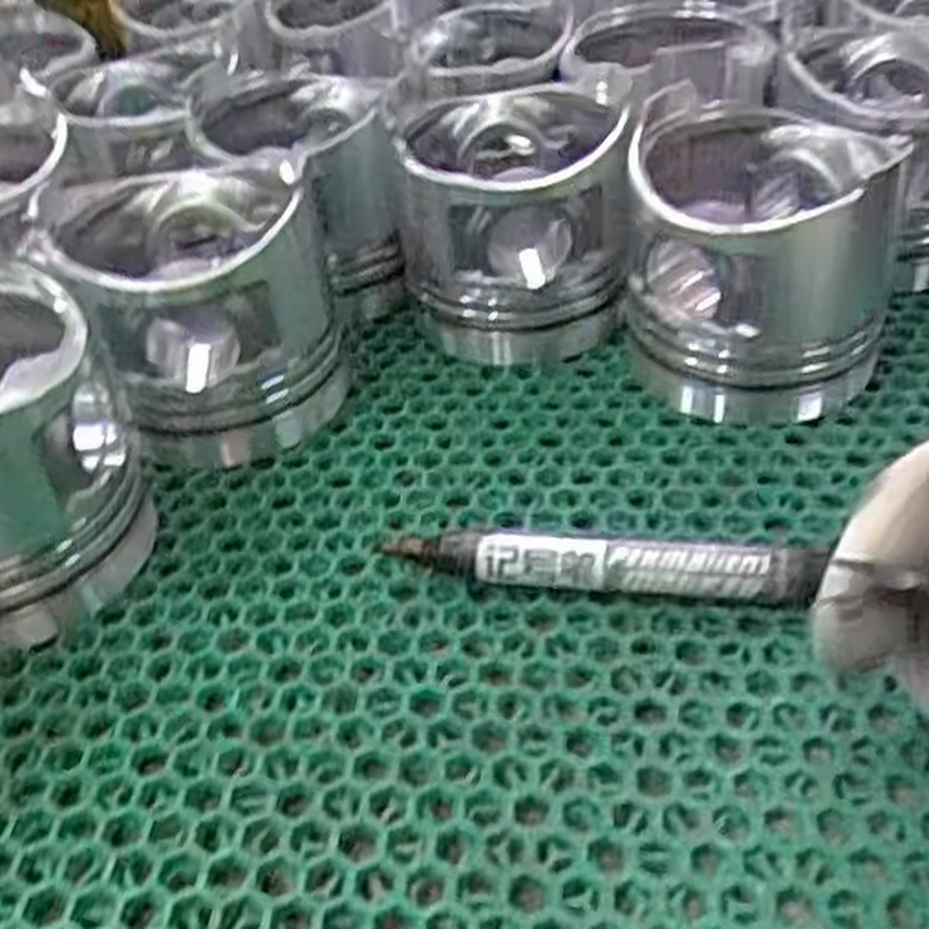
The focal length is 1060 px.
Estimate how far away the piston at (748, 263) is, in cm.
37.1
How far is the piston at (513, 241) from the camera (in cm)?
40.9
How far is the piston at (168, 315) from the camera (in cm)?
37.7
